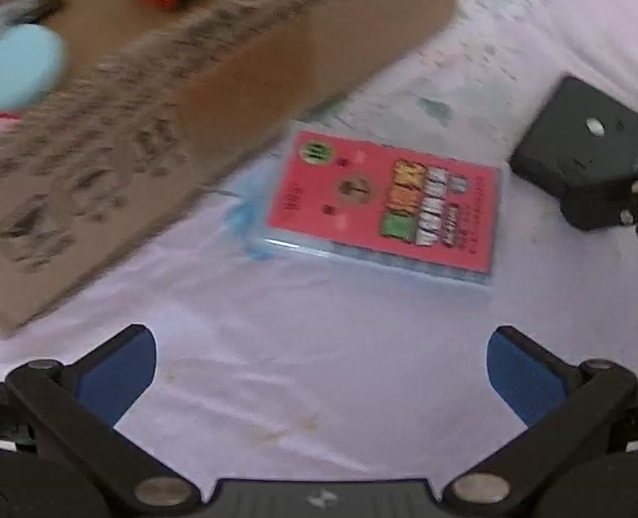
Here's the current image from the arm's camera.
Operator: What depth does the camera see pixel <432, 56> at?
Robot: approximately 0.236 m
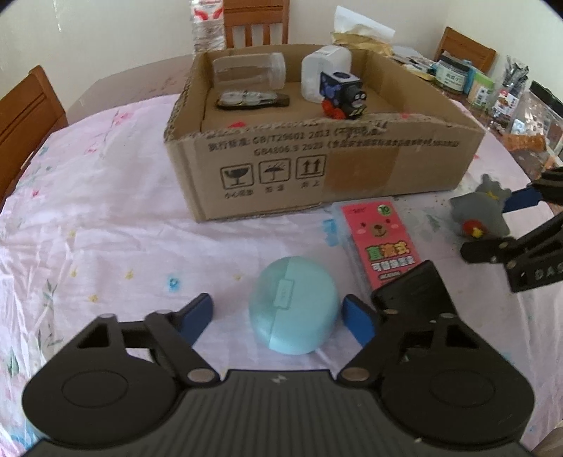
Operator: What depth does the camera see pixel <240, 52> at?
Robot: approximately 0.285 m
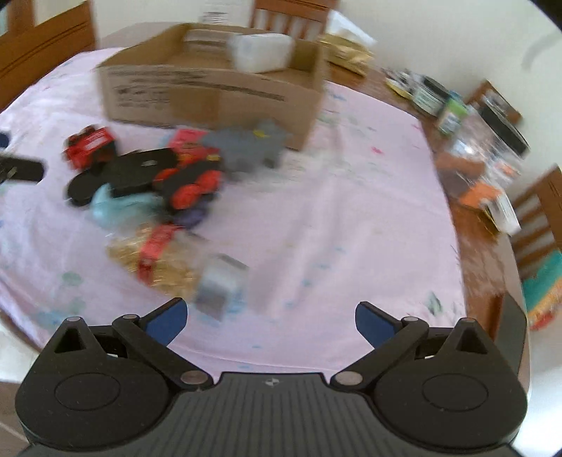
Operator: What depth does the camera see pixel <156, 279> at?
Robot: approximately 0.143 m
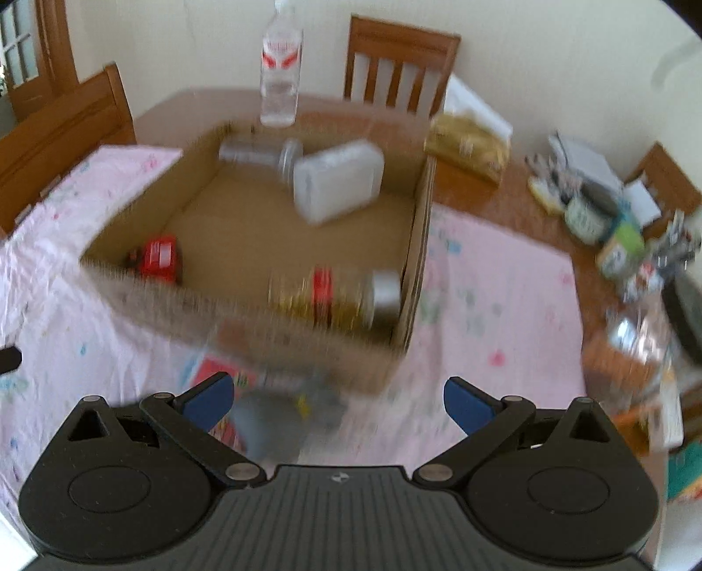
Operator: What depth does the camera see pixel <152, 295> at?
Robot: approximately 0.195 m
